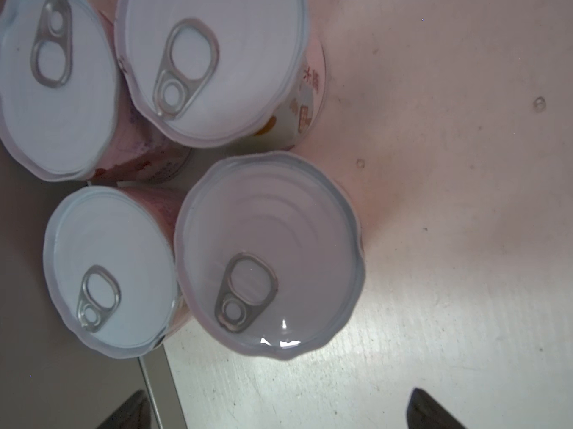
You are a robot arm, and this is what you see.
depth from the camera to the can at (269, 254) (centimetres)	10.8
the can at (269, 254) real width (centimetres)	7.3
